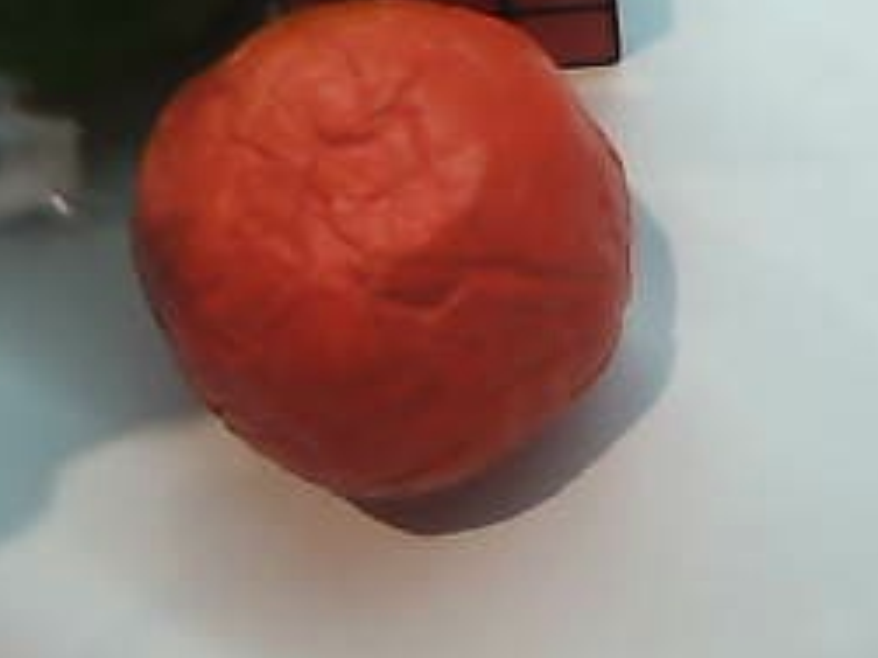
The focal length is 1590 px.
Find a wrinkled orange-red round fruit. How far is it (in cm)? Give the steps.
Position in the image: (383, 197)
Edge pixels: (251, 39), (519, 441)
Size in pixels = sqrt((519 - 251)**2 + (441 - 39)**2) = 483 px
Physical size ~ 6.7 cm
Distance = focal length * physical size / size in pixels = 1590 * 6.7 / 483 = 22.1 cm
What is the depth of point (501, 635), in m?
0.25
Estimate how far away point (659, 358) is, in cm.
26.9
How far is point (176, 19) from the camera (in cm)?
26.4
